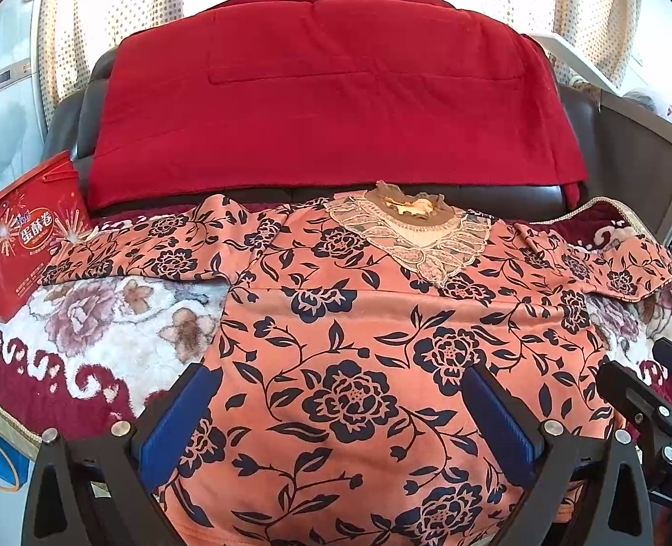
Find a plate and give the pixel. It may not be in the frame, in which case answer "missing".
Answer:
missing
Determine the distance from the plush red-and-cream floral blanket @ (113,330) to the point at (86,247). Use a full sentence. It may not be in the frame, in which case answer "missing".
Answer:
The plush red-and-cream floral blanket @ (113,330) and the point at (86,247) are 25.3 cm apart.
